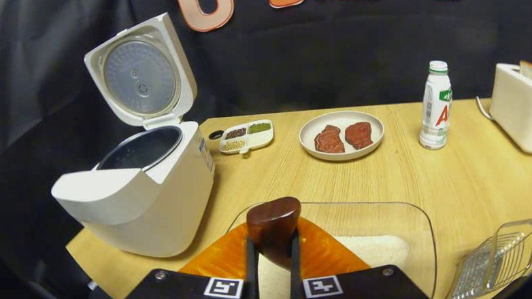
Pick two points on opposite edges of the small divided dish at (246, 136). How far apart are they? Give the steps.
Actual size ≈ 17.0 cm
Edge pixels: (219, 144), (273, 131)
Size in pixels = √((273 − 219)² + (144 − 131)²) = 56 px
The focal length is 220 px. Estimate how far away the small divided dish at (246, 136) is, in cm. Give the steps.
Depth = focal length × actual size / size in pixels = 220 × 17.0 / 56 = 66.8 cm
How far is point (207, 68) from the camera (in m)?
0.93
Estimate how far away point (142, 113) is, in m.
0.46
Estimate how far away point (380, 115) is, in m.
0.58
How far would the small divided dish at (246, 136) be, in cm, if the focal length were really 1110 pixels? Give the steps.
Depth = focal length × actual size / size in pixels = 1110 × 17.0 / 56 = 337.0 cm
